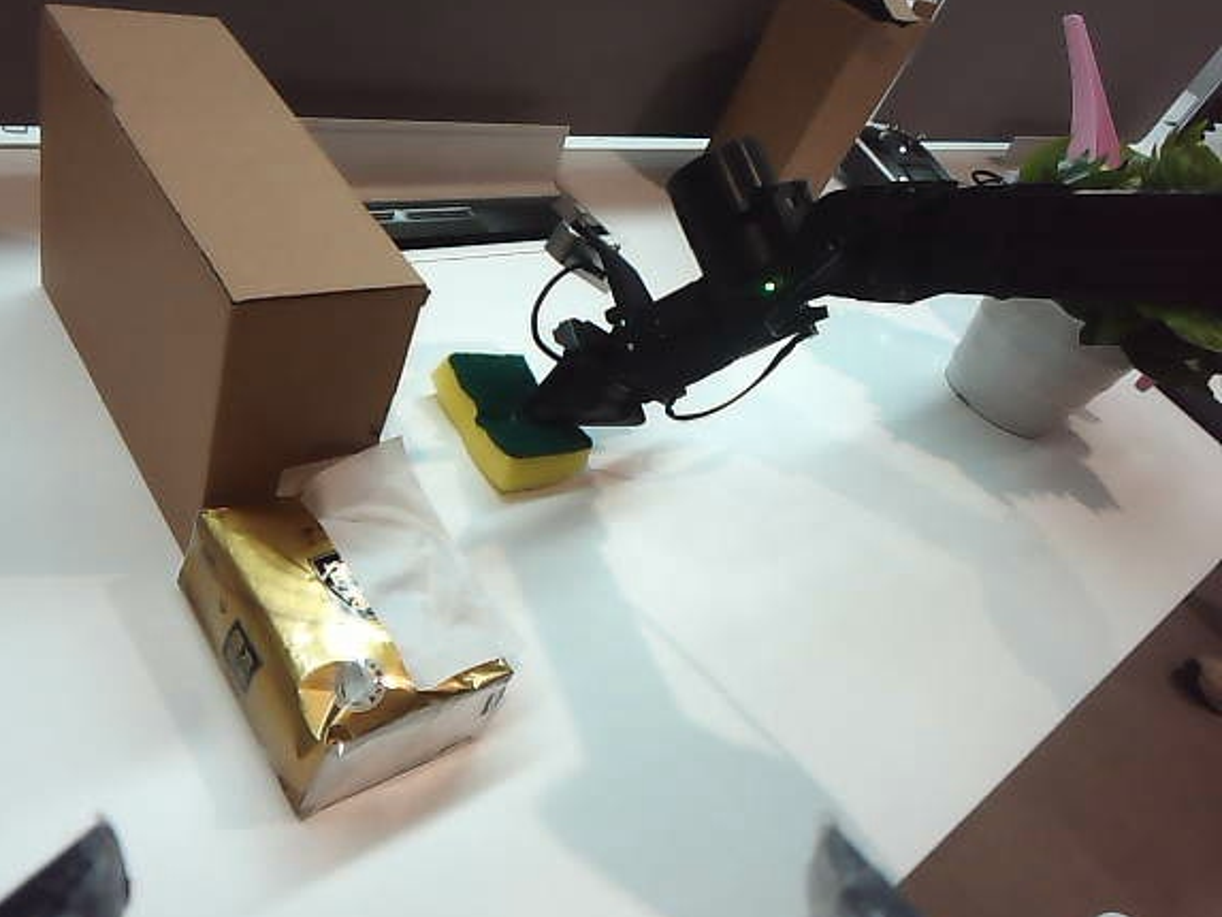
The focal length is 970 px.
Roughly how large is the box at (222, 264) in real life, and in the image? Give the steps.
True size ≈ 25.4 cm
Endpoints: (89, 9), (323, 457)
Size in the image = √((323 − 89)² + (457 − 9)²) = 505 px
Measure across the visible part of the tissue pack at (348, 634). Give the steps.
True size ≈ 13.7 cm
Endpoints: (280, 502), (415, 763)
Size in the image = √((415 − 280)² + (763 − 502)²) = 294 px
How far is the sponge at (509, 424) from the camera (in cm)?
65.3
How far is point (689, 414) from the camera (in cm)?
74.5
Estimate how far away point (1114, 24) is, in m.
1.490
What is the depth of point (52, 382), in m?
0.541
